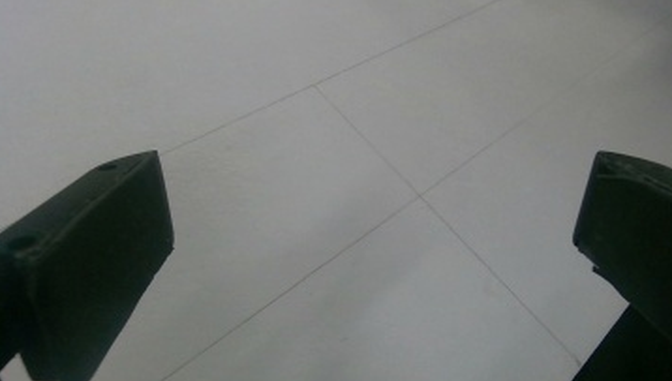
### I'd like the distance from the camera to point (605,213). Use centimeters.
Close to 7.3 cm.

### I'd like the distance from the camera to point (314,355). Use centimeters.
Close to 16.5 cm.

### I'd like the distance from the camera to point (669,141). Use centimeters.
Close to 26.7 cm.

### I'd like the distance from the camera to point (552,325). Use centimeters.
Close to 18.7 cm.

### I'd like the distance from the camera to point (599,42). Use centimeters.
Close to 31.3 cm.

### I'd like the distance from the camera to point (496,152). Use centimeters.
Close to 23.9 cm.

